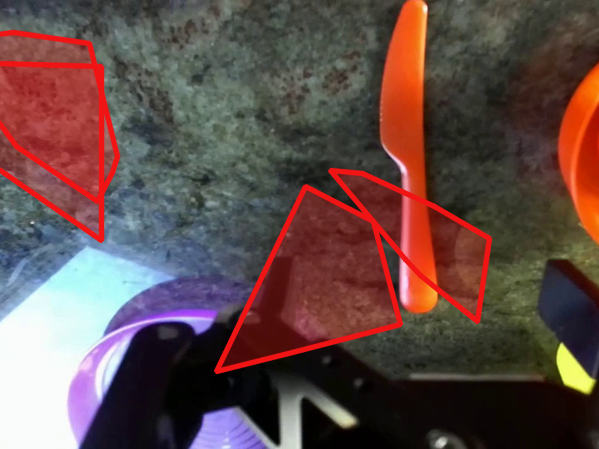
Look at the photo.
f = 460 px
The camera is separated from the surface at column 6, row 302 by 31.1 cm.
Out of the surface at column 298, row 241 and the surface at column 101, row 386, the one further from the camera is the surface at column 101, row 386.
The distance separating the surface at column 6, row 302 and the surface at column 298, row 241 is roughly 19.8 cm.
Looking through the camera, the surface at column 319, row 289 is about 28.5 cm away.
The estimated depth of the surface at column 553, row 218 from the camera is 25.1 cm.
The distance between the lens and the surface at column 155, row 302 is 30.0 cm.
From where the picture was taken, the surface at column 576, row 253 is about 25.8 cm away.
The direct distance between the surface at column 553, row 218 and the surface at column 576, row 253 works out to 2.8 cm.
